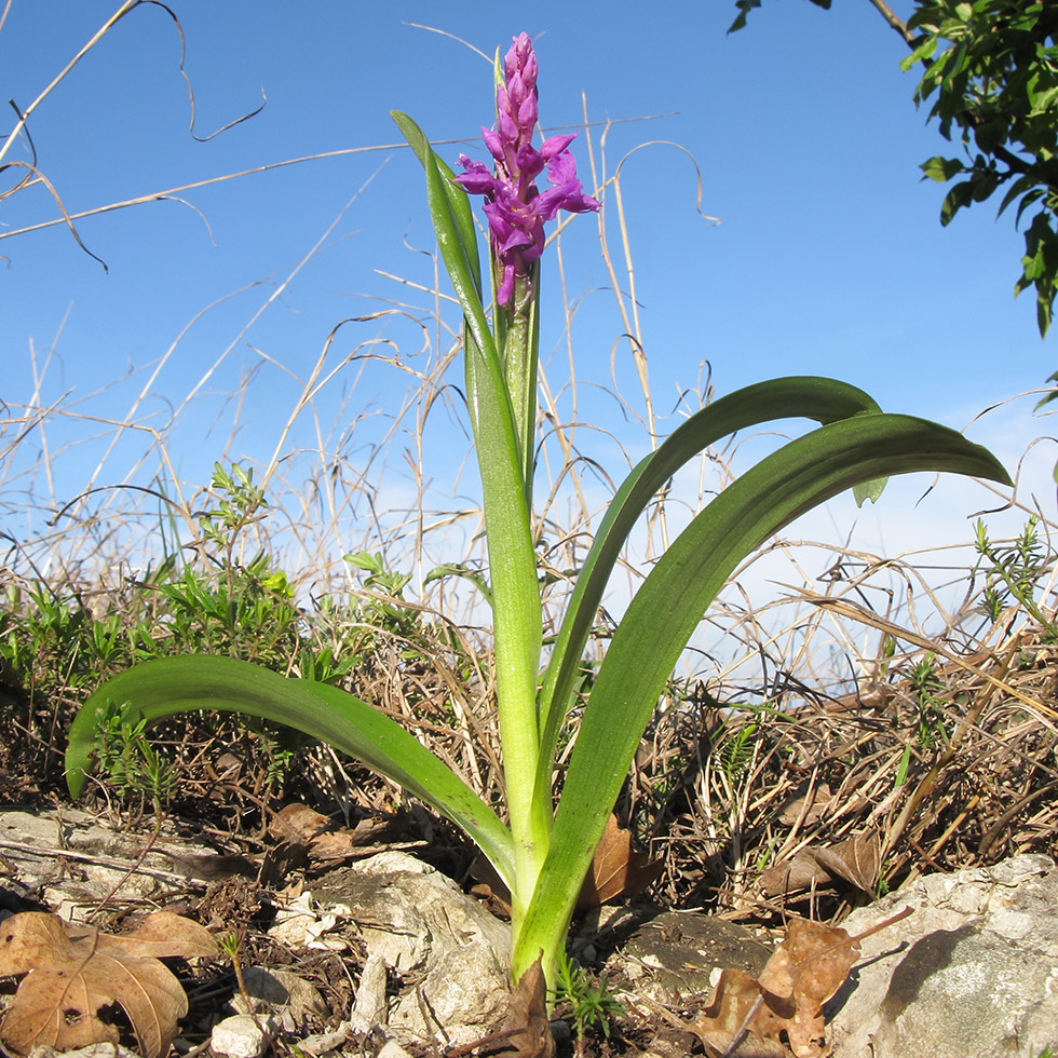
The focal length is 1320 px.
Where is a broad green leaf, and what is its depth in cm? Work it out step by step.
Position in the image: (502, 519)
Opposite edges: (410, 120), (518, 903)
Size in the image = sqrt((518 - 410)**2 + (903 - 120)**2) = 790 px
Actual size ~ 19.7 cm
Depth = focal length * actual size / size in the image = 1320 * 19.7 / 790 = 32.9 cm
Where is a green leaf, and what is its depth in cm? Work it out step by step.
Position in the image: (687, 608)
Opposite edges: (514, 962), (877, 414)
Size in the image = sqrt((877 - 514)**2 + (962 - 414)**2) = 657 px
Actual size ~ 15.1 cm
Depth = focal length * actual size / size in the image = 1320 * 15.1 / 657 = 30.3 cm
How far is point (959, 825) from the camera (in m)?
0.356
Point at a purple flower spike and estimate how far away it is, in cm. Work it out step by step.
Position in the image: (520, 174)
Opposite edges: (505, 303), (523, 34)
Size in the image = sqrt((523 - 505)**2 + (303 - 34)**2) = 270 px
Actual size ~ 6.8 cm
Depth = focal length * actual size / size in the image = 1320 * 6.8 / 270 = 33.2 cm
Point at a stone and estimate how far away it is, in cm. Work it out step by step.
Position in the image: (428, 945)
Opposite edges: (361, 860), (494, 1029)
Size in the image = sqrt((494 - 361)**2 + (1029 - 860)**2) = 215 px
Actual size ~ 5.1 cm
Depth = focal length * actual size / size in the image = 1320 * 5.1 / 215 = 31.3 cm
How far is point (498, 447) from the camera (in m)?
0.329
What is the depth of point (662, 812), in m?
0.368
